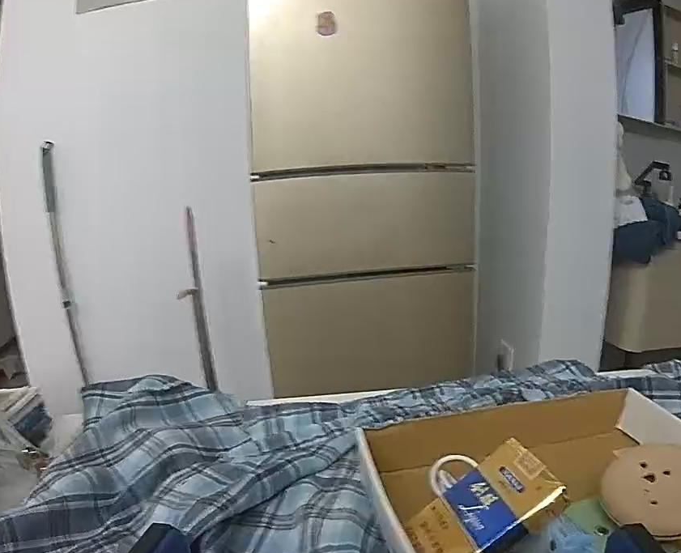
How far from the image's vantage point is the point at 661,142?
1.771 meters

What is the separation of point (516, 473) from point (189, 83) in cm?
158.2

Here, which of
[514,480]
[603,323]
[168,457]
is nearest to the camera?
[514,480]

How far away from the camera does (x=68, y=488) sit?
0.274 m

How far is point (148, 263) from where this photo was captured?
1.581m

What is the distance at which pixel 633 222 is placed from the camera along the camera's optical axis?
1.345 m

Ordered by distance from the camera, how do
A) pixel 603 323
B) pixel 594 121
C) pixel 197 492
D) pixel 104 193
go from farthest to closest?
pixel 104 193
pixel 603 323
pixel 594 121
pixel 197 492

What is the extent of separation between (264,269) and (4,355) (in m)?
2.945

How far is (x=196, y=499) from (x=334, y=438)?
13.0 centimetres

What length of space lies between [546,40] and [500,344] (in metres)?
1.020

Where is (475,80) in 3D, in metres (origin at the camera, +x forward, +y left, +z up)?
(1.678, -0.462, 0.734)

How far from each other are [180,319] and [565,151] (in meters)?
1.308

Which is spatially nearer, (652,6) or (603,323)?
(603,323)

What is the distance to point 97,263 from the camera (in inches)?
61.12

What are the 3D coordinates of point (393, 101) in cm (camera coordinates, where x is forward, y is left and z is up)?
(111.4, -11.3, 41.4)

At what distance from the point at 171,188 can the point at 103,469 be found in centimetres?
136.0

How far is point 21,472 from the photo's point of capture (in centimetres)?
30.0

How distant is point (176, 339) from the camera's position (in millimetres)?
1641

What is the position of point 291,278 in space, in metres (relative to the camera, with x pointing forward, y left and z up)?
(1.163, 0.115, -0.002)

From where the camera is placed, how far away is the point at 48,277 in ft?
5.014

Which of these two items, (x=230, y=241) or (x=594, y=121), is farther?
(x=230, y=241)

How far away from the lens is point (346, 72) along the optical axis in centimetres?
108.6

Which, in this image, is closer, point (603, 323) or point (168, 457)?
point (168, 457)
